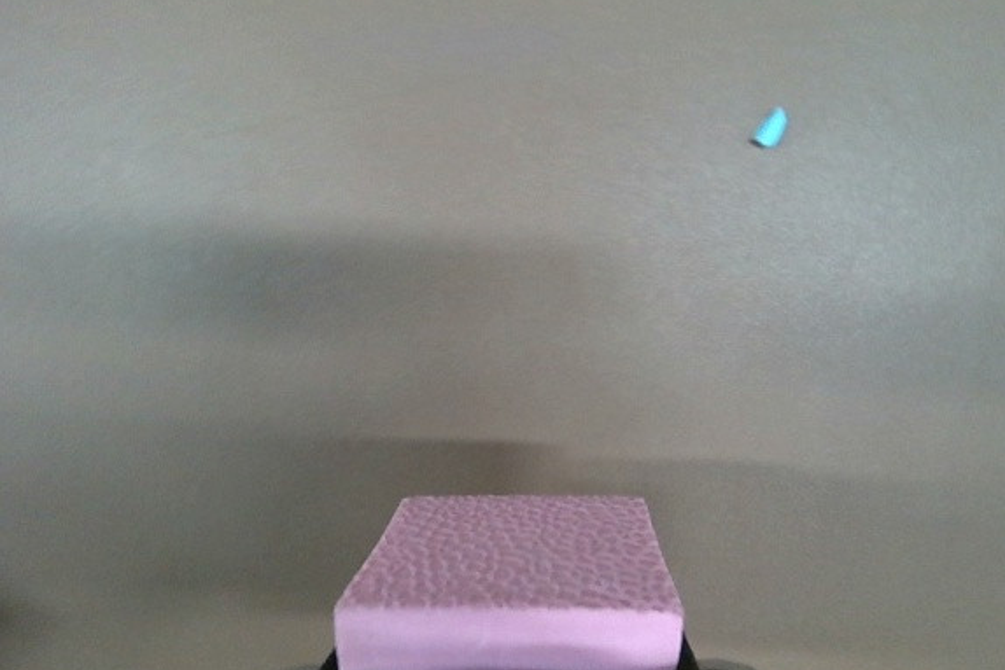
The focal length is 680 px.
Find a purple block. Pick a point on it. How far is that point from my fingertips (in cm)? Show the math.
Where the fingertips would meet: at (519, 618), depth ≈ 16.4 cm
Purple block: at (512, 627), depth ≈ 11.0 cm
Forward = object depth − fingertip depth = 11.0 − 16.4 = -5.4 cm
Right of the fingertips ≈ 0.2 cm
Down from the fingertips ≈ -1.8 cm
Straight-line distance = √(forward² + right² + down²) = √((-5.4)² + 0.2² + (-1.8)²) = 5.7 cm
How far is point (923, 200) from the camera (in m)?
0.22
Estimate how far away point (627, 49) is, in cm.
21.0
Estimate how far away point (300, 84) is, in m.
0.21
